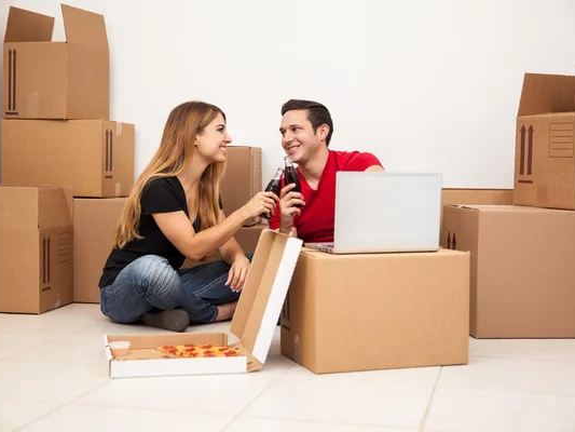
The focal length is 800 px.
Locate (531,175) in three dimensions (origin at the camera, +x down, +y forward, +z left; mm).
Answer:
(-143, 2821, -864)

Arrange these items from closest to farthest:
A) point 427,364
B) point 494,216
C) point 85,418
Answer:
point 85,418
point 427,364
point 494,216

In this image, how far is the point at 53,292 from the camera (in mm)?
3105

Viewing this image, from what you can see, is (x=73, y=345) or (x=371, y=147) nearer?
(x=73, y=345)

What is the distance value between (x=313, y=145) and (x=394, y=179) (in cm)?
69

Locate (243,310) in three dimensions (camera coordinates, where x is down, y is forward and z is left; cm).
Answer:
(28, 240, 13)

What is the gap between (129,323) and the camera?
2.87m

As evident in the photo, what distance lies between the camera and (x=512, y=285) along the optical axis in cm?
264

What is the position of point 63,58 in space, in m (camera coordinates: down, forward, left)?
(-0.64, 3.24, 0.91)

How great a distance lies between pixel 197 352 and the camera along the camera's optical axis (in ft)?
7.17

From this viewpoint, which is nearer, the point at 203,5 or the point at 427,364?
the point at 427,364

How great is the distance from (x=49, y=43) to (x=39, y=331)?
1232mm

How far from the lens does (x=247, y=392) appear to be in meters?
1.95

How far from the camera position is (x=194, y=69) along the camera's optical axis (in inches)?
143

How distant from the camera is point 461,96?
3.41 metres

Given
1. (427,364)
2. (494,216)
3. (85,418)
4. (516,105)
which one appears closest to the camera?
(85,418)

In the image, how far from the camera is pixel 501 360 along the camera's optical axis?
234 centimetres

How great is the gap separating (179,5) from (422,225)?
194cm

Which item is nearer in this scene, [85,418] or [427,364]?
[85,418]

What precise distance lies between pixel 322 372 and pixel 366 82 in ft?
5.56

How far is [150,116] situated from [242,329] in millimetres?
1594

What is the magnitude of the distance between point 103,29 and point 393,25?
1.27 meters

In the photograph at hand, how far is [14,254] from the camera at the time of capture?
3014mm
